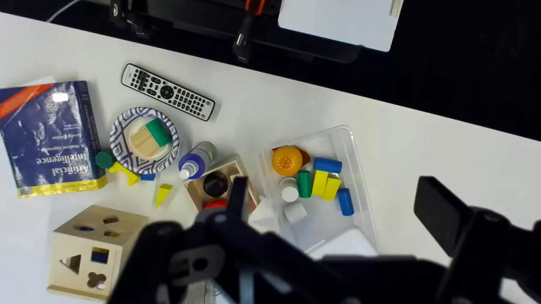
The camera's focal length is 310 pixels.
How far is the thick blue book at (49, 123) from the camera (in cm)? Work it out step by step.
Actual size ≈ 24.0 cm
Edges: (45, 84), (58, 193)
Size in the image = √((58 - 45)² + (193 - 84)²) = 110 px
Depth = focal length · actual size / size in the image = 310 · 24.0 / 110 = 67.6 cm
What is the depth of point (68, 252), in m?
0.633
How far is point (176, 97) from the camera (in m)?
0.685
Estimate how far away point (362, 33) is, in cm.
54.8
